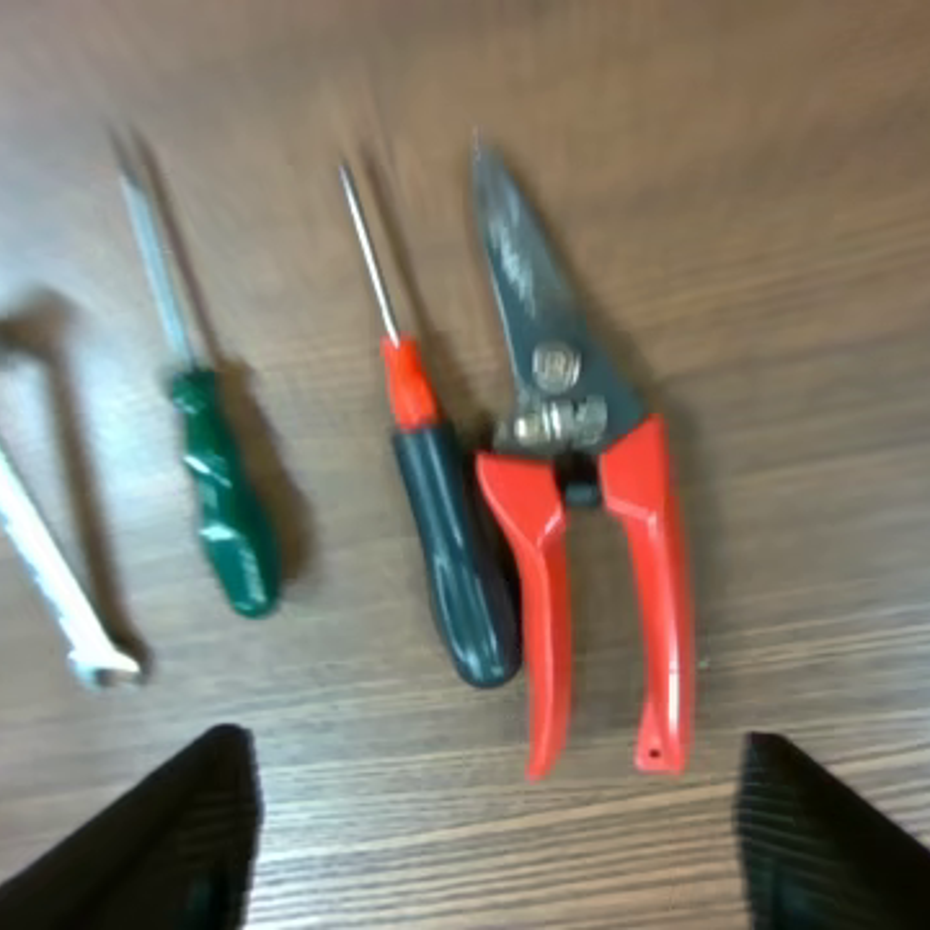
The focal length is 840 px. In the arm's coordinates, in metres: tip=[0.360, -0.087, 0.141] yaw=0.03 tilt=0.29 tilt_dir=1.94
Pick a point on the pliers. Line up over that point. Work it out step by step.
Pliers: pixel (582, 453)
Going straight down, the gripper lands at: (549, 503)
Offset right in the image ≈ 0.009 m
Offset up in the image ≈ 0.017 m
Image right, in the arm's axes = (cos(yaw), sin(yaw)) = (cos(0.03), sin(0.03)) = (1.000, 0.030)
Image up, in the arm's axes = (-sin(yaw), cos(yaw)) = (-0.030, 1.000)
Move = offset right × image right + offset up × image up = 0.009 × (1.000, 0.030) + 0.017 × (-0.030, 1.000) = (0.008, 0.017) m
New position = tip + move = (0.360, -0.087) + (0.008, 0.017) = (0.368, -0.070) m
Length of the move = √(0.008² + 0.017²) = 0.019 m
Lined up to begin with (within 0.02 m)? 0.019 < 0.02, so yes
